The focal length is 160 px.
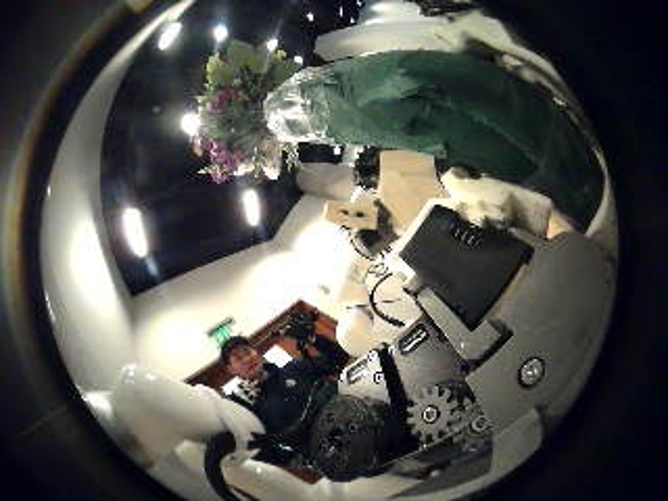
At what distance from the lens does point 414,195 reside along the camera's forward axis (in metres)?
0.166

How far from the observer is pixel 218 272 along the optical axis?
6.794 feet

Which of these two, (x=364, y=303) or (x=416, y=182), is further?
(x=364, y=303)

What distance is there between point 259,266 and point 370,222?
2.512 meters

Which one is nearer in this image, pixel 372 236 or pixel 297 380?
pixel 372 236

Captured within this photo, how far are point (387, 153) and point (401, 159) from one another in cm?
1.9

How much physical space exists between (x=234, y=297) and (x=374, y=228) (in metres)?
2.076

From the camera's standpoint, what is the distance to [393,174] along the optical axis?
16.6 centimetres

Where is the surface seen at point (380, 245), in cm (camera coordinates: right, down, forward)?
(6.7, -0.2, 19.7)

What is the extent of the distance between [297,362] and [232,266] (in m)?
2.060

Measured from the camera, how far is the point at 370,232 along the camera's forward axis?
0.192 meters

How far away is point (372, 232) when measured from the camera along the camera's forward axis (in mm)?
192

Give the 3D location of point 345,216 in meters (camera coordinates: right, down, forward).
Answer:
(0.018, -0.034, 0.174)

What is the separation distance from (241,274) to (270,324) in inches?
41.43

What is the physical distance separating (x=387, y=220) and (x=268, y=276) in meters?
2.271

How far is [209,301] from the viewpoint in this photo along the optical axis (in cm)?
156.6

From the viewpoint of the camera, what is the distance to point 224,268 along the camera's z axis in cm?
218.5

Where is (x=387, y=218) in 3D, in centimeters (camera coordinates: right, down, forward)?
(7.0, -3.4, 18.3)

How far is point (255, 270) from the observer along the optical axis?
2272 millimetres

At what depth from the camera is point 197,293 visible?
1629 mm
